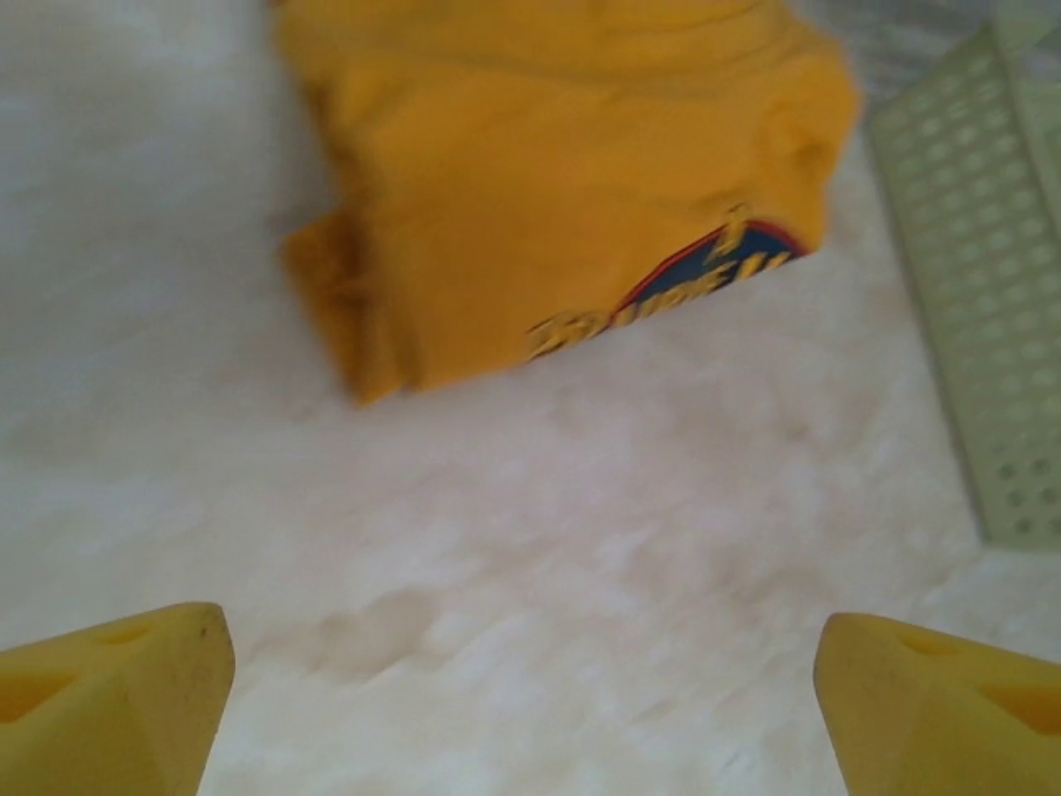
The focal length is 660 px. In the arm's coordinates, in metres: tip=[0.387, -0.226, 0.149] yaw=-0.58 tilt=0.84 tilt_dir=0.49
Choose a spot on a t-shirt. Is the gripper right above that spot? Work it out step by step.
T-shirt: pixel (564, 183)
Where the gripper would land: (327, 605)
Offset right in the image ≈ 0.055 m
Offset up in the image ≈ 0.137 m
Image right, in the arm's axes = (cos(yaw), sin(yaw)) = (cos(-0.58), sin(-0.58)) = (0.836, -0.548)
Image up, in the arm's axes = (-sin(yaw), cos(yaw)) = (0.548, 0.836)
Move = offset right × image right + offset up × image up = 0.055 × (0.836, -0.548) + 0.137 × (0.548, 0.836) = (0.121, 0.084) m
New position = tip + move = (0.387, -0.226) + (0.121, 0.084) = (0.508, -0.142) m
Distance to move = √(0.121² + 0.084²) = 0.147 m
Lined up (within 0.02 m)? 0.147 ≥ 0.02, so no
